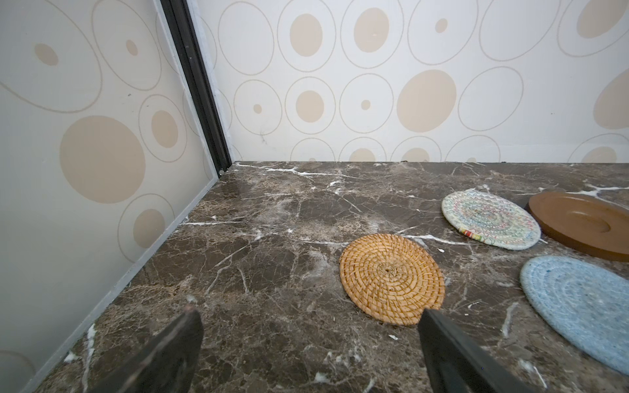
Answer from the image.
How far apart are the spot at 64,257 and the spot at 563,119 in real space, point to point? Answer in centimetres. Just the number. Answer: 77.9
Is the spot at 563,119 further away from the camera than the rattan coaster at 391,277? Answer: Yes.
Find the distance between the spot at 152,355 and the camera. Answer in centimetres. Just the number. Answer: 6.7
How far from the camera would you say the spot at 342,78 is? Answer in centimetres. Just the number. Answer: 41.6
